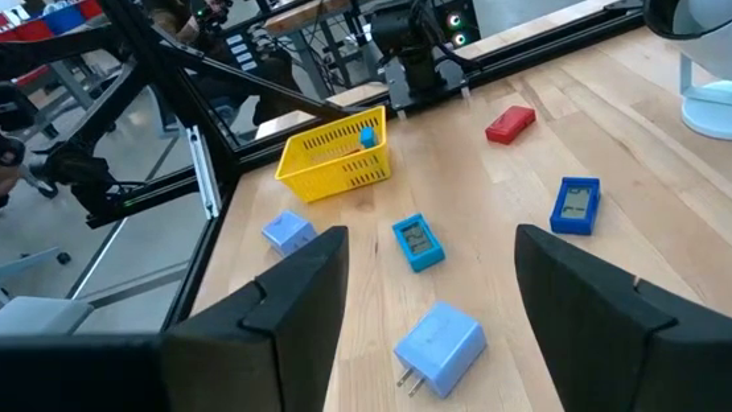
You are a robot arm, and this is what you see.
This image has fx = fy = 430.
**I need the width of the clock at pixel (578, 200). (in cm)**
Approx. 3.7 centimetres.

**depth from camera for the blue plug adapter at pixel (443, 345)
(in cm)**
Approx. 31.5 centimetres.

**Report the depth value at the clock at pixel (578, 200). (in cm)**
Approx. 40.3 centimetres.

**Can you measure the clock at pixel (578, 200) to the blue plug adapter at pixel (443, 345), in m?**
Approx. 0.192 metres.

